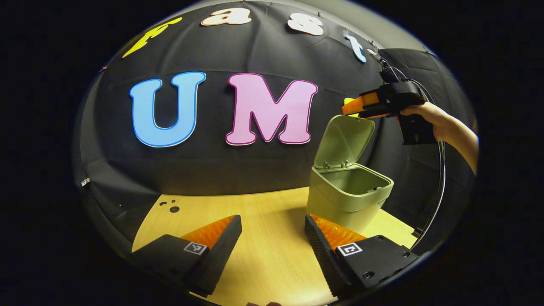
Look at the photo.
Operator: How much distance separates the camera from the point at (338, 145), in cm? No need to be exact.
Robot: 36
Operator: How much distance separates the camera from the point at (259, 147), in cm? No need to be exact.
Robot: 53
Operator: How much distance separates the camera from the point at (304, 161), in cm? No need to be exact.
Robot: 61
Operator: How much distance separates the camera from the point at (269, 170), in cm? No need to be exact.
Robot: 59
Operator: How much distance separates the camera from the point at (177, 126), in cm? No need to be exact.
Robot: 40
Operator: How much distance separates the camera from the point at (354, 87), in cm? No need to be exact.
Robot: 55
